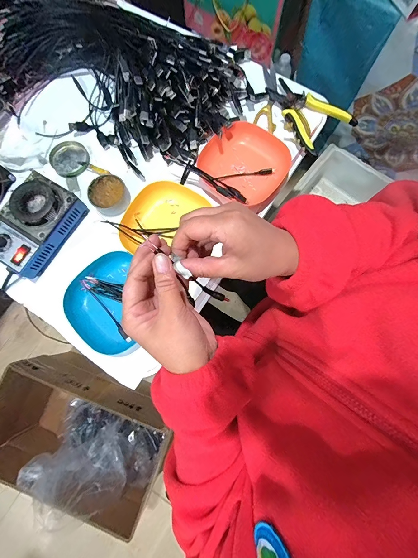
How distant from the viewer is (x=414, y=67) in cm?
55.0

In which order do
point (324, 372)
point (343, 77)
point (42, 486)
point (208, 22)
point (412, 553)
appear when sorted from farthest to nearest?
point (208, 22) → point (343, 77) → point (42, 486) → point (324, 372) → point (412, 553)

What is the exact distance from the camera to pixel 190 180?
0.465m

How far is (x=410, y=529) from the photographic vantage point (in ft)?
0.460

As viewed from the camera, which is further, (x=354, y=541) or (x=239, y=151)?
(x=239, y=151)

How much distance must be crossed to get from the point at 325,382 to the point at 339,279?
9.9cm

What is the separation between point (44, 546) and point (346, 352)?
42.43 inches

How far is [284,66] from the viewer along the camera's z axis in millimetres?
855

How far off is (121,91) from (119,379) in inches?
18.91

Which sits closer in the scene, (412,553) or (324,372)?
(412,553)

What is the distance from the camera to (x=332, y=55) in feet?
2.062

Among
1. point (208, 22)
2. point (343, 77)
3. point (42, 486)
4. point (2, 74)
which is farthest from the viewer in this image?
point (208, 22)

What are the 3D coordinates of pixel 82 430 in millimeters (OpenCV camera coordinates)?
(-330, 395, 689)

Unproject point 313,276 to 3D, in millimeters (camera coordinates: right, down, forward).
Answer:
(102, -2, 259)

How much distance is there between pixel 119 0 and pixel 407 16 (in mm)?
562

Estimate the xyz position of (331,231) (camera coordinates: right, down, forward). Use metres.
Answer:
(0.116, -0.045, 0.251)

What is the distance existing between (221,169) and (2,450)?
35.49 inches

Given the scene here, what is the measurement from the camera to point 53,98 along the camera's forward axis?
0.508m

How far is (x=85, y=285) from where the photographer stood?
0.418m

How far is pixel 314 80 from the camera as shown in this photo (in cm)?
71.1

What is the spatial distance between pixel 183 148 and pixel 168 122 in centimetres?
4.7

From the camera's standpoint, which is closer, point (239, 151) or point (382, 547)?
point (382, 547)

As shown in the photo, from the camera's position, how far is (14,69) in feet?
1.605
